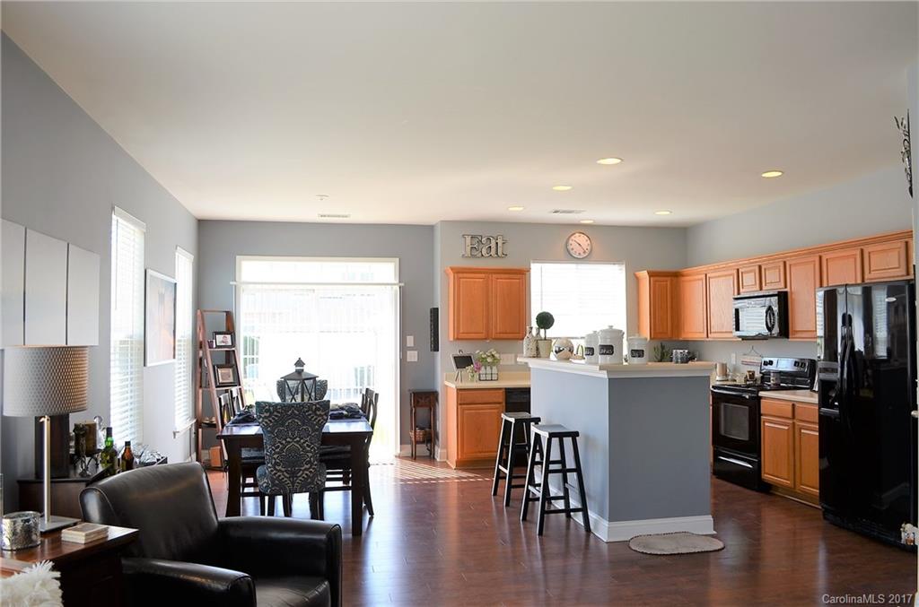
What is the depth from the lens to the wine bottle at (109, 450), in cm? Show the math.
Edge pixels: (110, 426), (107, 473)
True size across the view ~ 23.8 cm
Size in pixels = sqrt((110 - 107)**2 + (473 - 426)**2) = 47 px
Focal length ~ 690 px
Depth = focal length * true size / size in pixels = 690 * 23.8 / 47 = 349.4 cm
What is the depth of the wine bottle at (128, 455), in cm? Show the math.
Edge pixels: (127, 440), (127, 470)
True size across the view ~ 13.4 cm
Size in pixels = 470 - 440 = 30 px
Depth = focal length * true size / size in pixels = 690 * 13.4 / 30 = 308.2 cm
